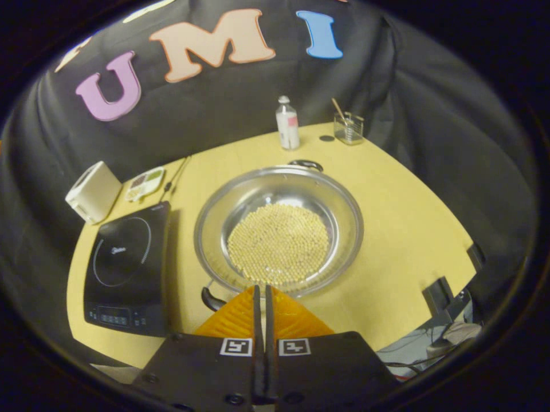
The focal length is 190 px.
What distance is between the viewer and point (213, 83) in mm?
450

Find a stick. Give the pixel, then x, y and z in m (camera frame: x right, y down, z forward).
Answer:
[338, 109], at (0.228, -0.382, 0.529)

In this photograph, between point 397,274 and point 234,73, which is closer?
point 397,274

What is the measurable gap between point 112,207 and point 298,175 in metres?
0.668

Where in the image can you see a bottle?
(287, 123)

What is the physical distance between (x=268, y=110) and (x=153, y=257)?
63.5cm

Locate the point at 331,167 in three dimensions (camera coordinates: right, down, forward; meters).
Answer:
(0.158, -0.122, 0.483)

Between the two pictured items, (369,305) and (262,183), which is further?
(262,183)

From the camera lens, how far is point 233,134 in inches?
25.03

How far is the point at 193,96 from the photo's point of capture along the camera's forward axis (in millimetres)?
465

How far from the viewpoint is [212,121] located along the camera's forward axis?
22.35 inches

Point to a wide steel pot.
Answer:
(238, 200)

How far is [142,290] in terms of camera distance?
22.6 cm

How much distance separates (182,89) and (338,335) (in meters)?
0.708

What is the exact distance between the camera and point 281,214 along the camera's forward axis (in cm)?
39.0

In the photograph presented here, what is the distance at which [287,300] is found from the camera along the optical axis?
0.378 ft

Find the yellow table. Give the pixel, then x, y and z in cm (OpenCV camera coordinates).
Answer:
(404, 229), at (27.4, 5.3, 31.4)

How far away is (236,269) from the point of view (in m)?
0.307

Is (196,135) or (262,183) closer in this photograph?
(262,183)

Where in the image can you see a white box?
(93,191)

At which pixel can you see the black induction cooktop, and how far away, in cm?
[126,266], 26.0 cm

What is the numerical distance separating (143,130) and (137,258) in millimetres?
529

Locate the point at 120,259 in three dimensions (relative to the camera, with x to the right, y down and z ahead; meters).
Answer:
(-0.329, 0.129, 0.271)
